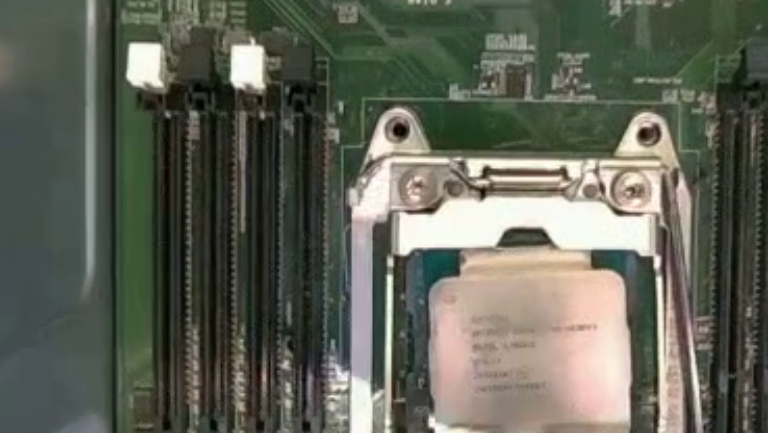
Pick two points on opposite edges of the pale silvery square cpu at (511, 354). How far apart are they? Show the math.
Actual span ≈ 4.3 cm
Edge pixels: (429, 354), (629, 354)
Span in pixels = 629 - 429 = 200 px
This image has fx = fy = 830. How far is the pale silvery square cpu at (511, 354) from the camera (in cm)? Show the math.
Depth = focal length × actual span / span in pixels = 830 × 4.3 / 200 = 17.8 cm
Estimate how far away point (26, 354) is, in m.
0.150
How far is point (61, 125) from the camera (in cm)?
16.4
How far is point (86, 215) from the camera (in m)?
0.175
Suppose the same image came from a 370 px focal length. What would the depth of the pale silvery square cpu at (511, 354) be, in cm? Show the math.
Depth = focal length × actual span / span in pixels = 370 × 4.3 / 200 = 8.0 cm
